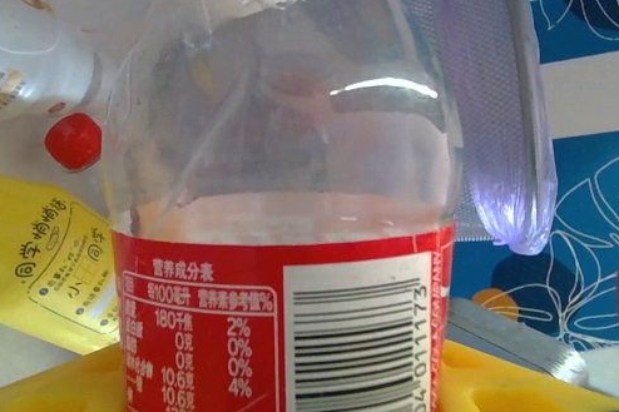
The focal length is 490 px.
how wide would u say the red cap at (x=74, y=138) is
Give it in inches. 1.2 inches.
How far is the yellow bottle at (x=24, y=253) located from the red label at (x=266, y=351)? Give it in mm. 182 millimeters.
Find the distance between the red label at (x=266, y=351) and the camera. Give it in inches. 2.2 inches.
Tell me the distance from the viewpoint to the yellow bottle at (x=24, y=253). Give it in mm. 204 millimeters.
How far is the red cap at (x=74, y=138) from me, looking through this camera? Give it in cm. 26.8 centimeters.
